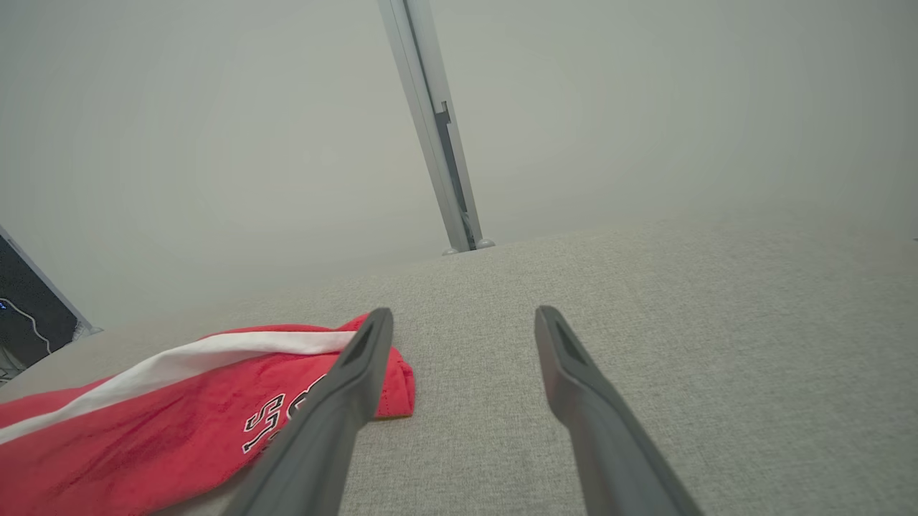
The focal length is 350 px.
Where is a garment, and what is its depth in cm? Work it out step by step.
Position in the image: (119, 445)
Edges: (163, 352), (209, 490)
Span in pixels = sqrt((209 - 163)^2 + (490 - 352)^2) = 145 px
Actual span ≈ 8.1 cm
Distance from the camera = focal length * actual span / span in pixels = 350 * 8.1 / 145 = 19.6 cm
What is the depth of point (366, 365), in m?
0.081
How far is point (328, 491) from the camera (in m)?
0.062
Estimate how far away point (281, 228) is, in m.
0.722
